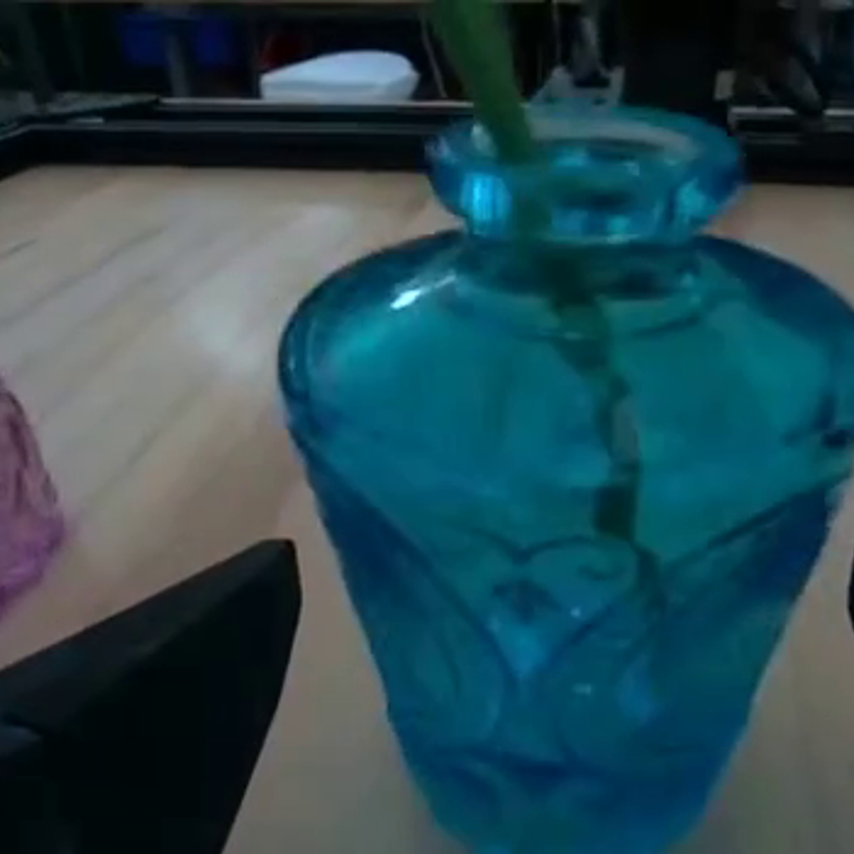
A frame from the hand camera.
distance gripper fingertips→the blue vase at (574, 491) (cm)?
4.1cm

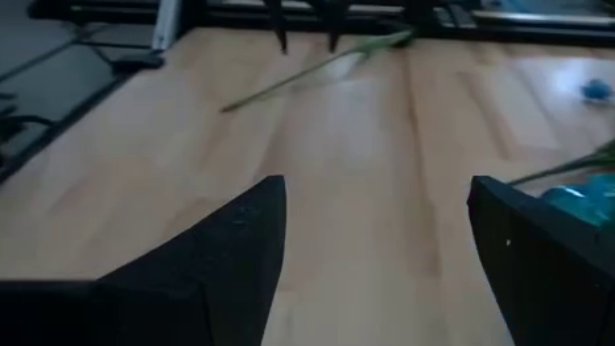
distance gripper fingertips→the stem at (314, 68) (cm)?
44.0cm

